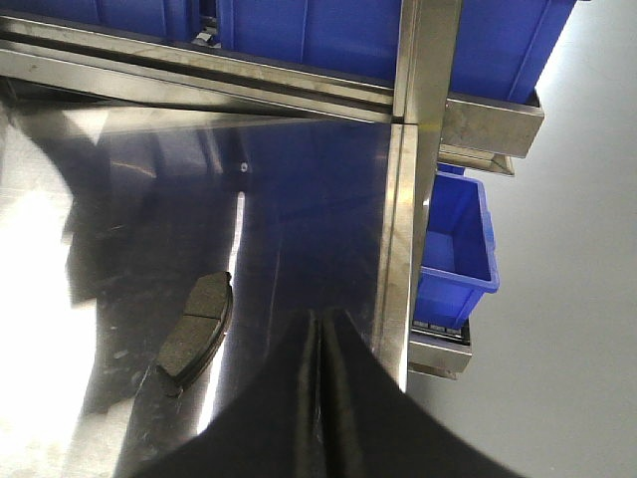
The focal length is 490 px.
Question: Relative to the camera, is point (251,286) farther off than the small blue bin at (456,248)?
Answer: no

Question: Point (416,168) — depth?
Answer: 22.2 inches

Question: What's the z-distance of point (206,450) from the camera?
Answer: 2.5 inches

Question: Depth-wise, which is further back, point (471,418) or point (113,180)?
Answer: point (471,418)

